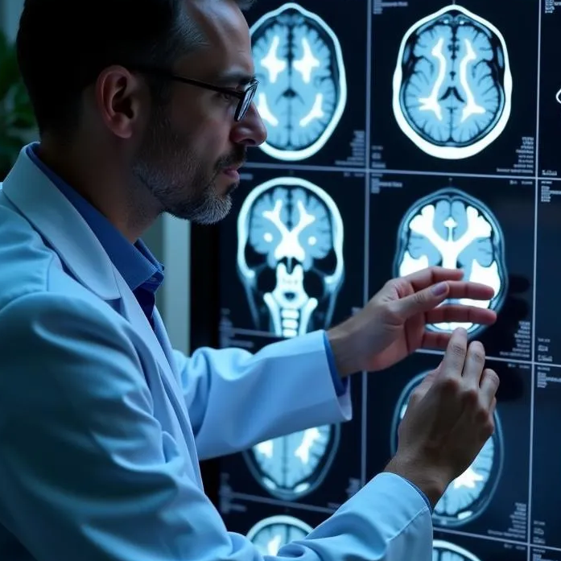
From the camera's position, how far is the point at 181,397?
1.21 meters

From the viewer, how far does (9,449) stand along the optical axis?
37.5 inches

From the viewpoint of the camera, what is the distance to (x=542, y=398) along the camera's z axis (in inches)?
58.8

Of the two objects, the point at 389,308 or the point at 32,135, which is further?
the point at 32,135

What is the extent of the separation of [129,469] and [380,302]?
0.59 metres

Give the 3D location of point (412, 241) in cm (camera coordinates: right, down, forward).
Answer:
(19, -6, 159)

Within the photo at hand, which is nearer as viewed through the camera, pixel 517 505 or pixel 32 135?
pixel 517 505

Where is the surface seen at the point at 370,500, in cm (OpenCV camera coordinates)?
(8, 21, 105)

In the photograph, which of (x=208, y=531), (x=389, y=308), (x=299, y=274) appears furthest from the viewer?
(x=299, y=274)

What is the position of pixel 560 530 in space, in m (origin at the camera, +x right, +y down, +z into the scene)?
(0.38, 0.34, 1.49)

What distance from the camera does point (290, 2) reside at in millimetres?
1666

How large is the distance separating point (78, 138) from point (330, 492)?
767 millimetres

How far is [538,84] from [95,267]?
67 centimetres

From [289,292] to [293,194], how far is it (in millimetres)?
148

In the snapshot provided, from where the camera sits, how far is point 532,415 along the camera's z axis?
4.94ft

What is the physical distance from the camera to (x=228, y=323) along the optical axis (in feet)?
5.83

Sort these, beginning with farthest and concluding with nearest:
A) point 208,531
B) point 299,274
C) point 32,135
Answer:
1. point 32,135
2. point 299,274
3. point 208,531

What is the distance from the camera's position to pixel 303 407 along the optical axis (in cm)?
148

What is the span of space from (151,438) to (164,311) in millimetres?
902

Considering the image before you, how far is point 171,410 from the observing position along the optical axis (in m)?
1.14

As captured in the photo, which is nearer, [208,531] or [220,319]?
[208,531]

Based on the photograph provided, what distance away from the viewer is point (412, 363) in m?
1.60

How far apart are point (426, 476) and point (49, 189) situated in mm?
469
